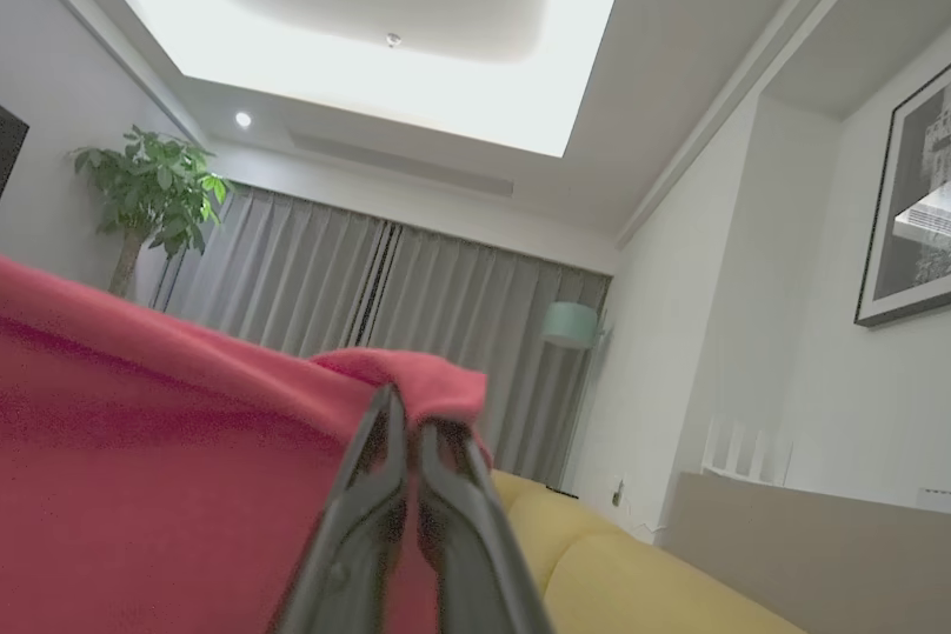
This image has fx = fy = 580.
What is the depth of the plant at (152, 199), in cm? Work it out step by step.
Real span ≈ 77.2 cm
Endpoints: (124, 135), (176, 255)
Span in pixels = √((176 - 124)² + (255 - 135)²) = 131 px
Depth = focal length × real span / span in pixels = 580 × 77.2 / 131 = 341.8 cm
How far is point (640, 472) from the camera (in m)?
2.03
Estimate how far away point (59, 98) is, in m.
2.79
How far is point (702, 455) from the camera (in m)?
1.73
